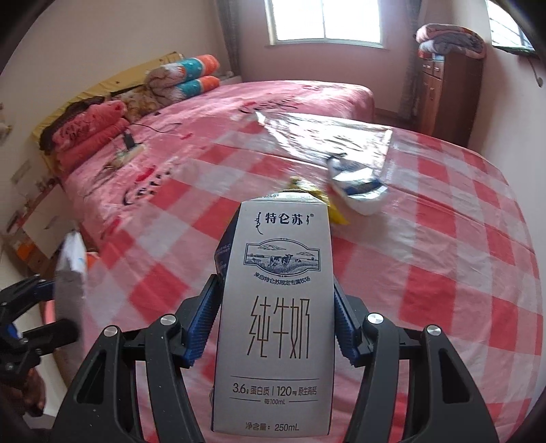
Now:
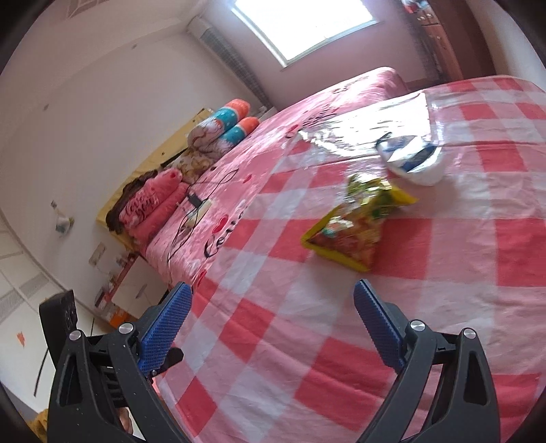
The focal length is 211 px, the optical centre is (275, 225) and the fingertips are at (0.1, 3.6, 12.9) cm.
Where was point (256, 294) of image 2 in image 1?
[172, 261]
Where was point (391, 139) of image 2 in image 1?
[344, 160]
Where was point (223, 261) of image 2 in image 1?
[144, 217]
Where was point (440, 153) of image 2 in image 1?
[384, 191]
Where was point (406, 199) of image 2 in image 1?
[338, 218]
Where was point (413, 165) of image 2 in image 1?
[355, 192]
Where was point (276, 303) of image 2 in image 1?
[191, 276]
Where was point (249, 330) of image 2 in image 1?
[160, 297]
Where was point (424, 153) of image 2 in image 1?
[369, 185]
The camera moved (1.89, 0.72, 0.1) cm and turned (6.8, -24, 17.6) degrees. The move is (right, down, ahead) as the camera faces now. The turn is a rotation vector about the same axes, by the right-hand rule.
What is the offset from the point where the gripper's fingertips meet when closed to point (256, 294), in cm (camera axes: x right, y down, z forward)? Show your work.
Match in image 1: (172, 261)
Lens distortion: too large to triangulate
Estimated depth: about 21.0 cm
Right of the camera: about -2.0 cm
Down from the camera: about 7.1 cm
From the fingertips = (right, down, depth) - fingertips = (-2.0, 7.1, 21.0) - (0.1, 3.6, 12.9) = (-2.1, 3.5, 8.1) cm
Is that point where the fingertips would close? no
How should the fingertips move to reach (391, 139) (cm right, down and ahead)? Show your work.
Match in image 1: (344, 160)
Lens distortion: too large to triangulate
Estimated depth: about 20.0 cm
Right of the camera: about 13.3 cm
Down from the camera: about -9.9 cm
From the fingertips = (right, down, depth) - fingertips = (13.3, -9.9, 20.0) - (0.1, 3.6, 12.9) = (13.2, -13.5, 7.1) cm
Is that point where the fingertips would close? no
